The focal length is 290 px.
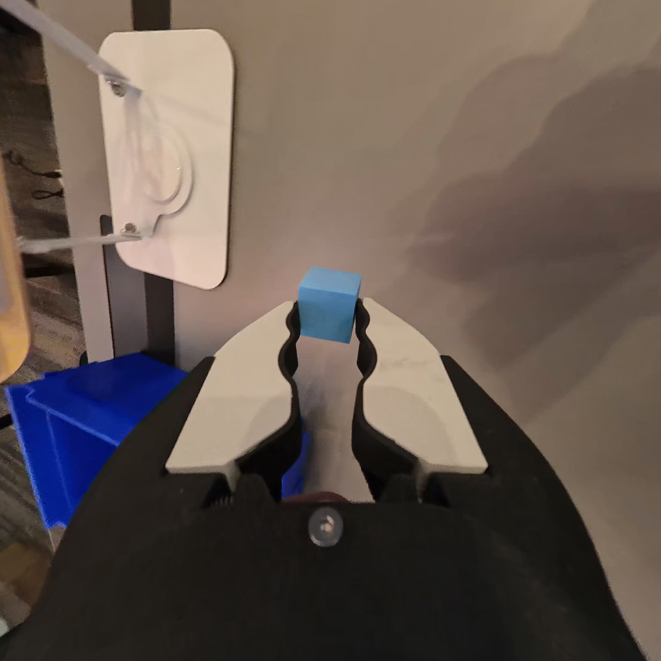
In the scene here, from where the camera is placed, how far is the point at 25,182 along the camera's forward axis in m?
1.470

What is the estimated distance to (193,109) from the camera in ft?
0.873

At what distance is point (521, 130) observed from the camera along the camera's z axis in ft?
0.630

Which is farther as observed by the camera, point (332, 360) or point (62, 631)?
point (332, 360)

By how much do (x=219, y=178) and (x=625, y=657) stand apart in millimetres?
341

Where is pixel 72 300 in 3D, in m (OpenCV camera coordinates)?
(-1.476, -0.171, 1.629)

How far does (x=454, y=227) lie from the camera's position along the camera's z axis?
0.731ft

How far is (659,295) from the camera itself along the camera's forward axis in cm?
19.2

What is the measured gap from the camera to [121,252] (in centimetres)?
35.4

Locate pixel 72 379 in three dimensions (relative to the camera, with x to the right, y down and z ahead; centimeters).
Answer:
(-28.1, 5.4, 31.2)

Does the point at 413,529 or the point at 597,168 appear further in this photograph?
the point at 597,168

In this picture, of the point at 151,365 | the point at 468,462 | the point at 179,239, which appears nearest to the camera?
the point at 468,462

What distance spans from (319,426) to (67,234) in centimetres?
186.5

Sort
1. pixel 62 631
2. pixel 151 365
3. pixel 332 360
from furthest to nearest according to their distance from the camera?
pixel 151 365 > pixel 332 360 > pixel 62 631

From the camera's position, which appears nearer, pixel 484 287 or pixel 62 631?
pixel 62 631

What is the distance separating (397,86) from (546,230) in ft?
0.491

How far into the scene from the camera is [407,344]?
0.098 metres

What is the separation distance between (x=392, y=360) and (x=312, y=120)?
9.32 inches

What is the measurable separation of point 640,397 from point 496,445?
0.240 meters

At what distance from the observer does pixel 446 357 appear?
9.3 cm

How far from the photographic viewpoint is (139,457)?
64 mm

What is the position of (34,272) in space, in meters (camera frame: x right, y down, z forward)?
(-1.500, -0.298, 1.443)

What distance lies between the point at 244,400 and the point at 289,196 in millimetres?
234
